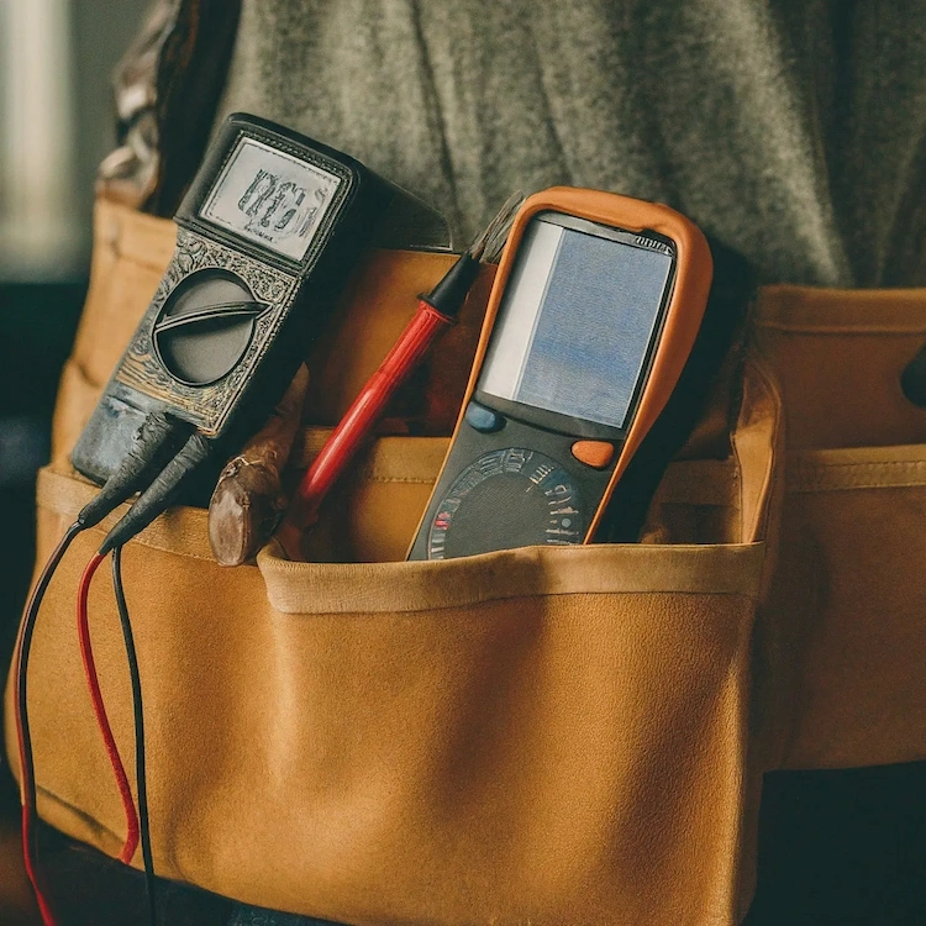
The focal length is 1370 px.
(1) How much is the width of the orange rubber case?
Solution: 7.9cm
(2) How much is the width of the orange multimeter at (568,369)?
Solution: 7.5cm
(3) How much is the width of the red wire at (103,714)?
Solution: 0.4cm
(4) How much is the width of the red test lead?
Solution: 1.1cm
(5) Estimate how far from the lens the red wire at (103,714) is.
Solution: 53.8cm
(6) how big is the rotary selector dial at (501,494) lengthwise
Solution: 5.8cm
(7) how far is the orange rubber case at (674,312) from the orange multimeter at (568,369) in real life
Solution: 4.8cm
